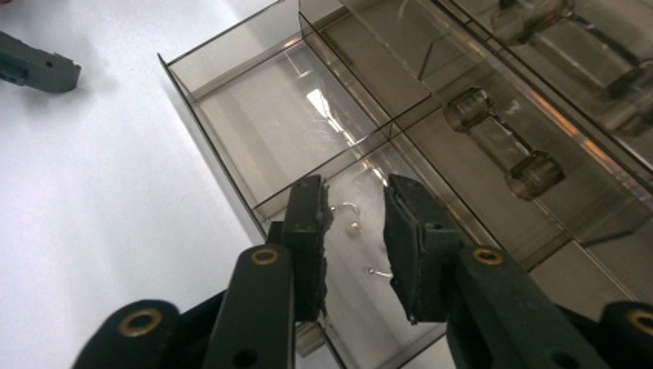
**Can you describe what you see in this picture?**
My dark gripper jaws are reaching into a clear plastic divided box holding small earring-like pieces, set on a white surface, with another dark gripper-like part at the upper left.

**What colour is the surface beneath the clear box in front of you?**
White

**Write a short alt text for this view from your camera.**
Dark gripper jaws over a clear compartment box with small jewellery-like pieces inside.

**From this vantage point, how far off is the small pearl earring seen at <353, 228>?**
~0.139 m.

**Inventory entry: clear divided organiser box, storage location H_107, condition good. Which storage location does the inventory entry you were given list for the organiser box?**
H_107

**From the camera's point of view, is the surface at <472, 102> or the surface at <384, 172> farther away?**
The surface at <384, 172>.

**Is distance camera to the surface at <188, 291> smaller than 0.3 m? Write 1 for yes and 0 for no.**
1

